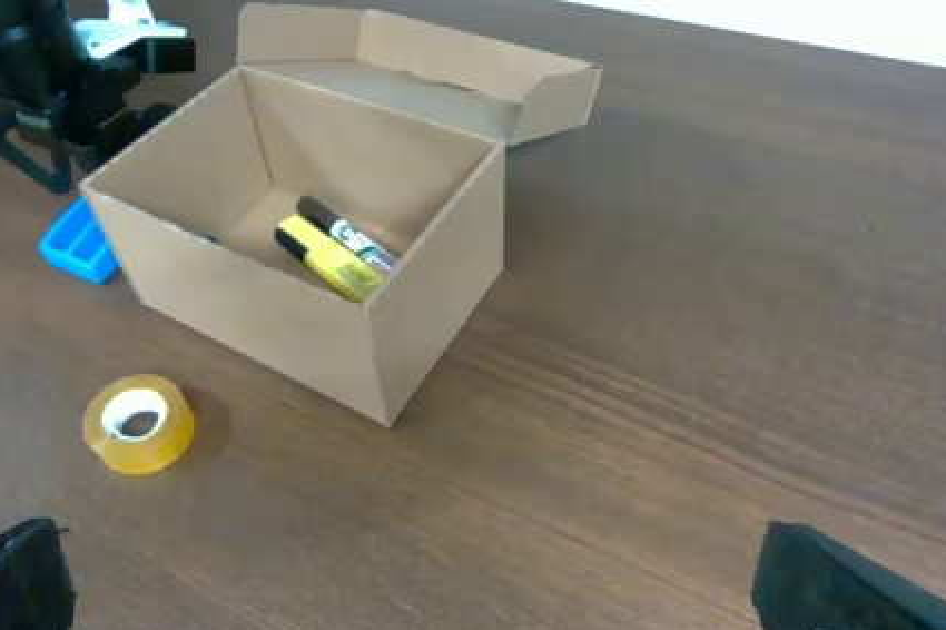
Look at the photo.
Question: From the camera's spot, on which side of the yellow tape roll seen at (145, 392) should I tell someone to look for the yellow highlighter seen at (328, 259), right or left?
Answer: right

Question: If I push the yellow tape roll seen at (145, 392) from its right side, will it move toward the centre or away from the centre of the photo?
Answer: away from the centre

